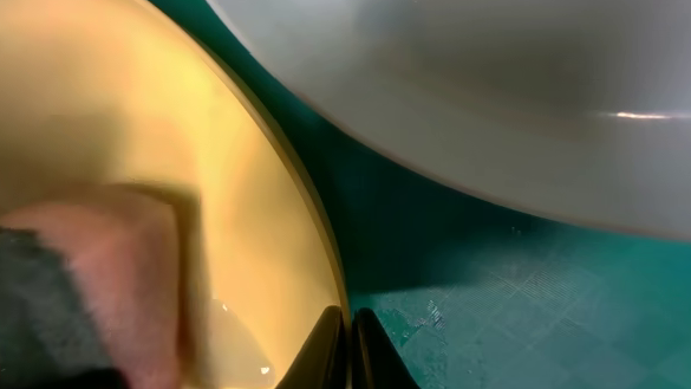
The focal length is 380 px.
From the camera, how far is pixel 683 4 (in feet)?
0.220

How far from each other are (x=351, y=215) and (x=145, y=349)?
2.59 inches

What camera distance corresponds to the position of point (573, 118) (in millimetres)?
78

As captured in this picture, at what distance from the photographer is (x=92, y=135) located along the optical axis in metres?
0.114

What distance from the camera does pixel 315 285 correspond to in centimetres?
10.8

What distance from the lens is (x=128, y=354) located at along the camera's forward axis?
9.9 centimetres

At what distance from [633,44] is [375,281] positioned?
0.259 ft

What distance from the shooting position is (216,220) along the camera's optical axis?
0.364ft

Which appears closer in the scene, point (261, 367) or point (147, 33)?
point (147, 33)

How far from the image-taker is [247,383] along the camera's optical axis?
0.128 meters

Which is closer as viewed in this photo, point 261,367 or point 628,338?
point 628,338

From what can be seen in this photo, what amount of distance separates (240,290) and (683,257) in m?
0.113

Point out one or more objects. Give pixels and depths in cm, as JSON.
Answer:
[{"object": "tray", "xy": [528, 309], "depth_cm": 9.8}]

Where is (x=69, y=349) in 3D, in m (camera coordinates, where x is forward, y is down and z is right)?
(0.091, 0.037, -0.066)

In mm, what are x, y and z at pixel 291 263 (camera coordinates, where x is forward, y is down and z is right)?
(108, 19, -15)

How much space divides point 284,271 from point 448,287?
0.046 metres

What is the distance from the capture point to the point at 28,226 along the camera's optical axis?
79 millimetres
